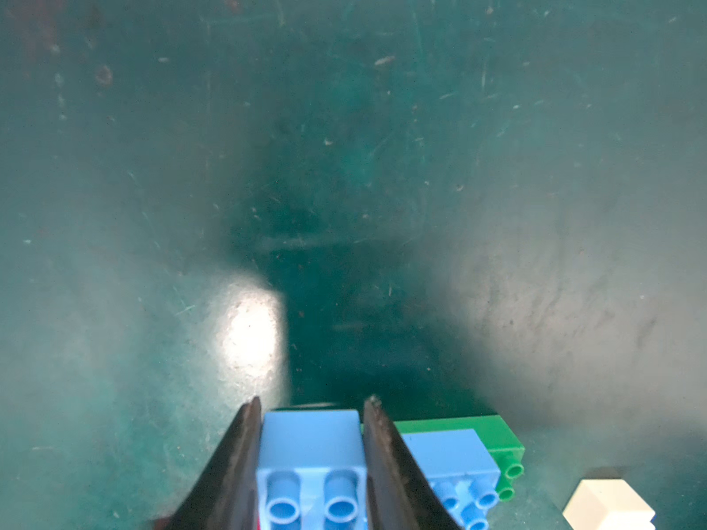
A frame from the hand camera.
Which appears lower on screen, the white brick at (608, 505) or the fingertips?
the white brick at (608, 505)

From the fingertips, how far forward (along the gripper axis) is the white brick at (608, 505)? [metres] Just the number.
0.033

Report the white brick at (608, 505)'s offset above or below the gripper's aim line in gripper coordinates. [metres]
down by 0.116

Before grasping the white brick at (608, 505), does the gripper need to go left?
no

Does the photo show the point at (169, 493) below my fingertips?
yes

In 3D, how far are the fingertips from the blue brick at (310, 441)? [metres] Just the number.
0.007

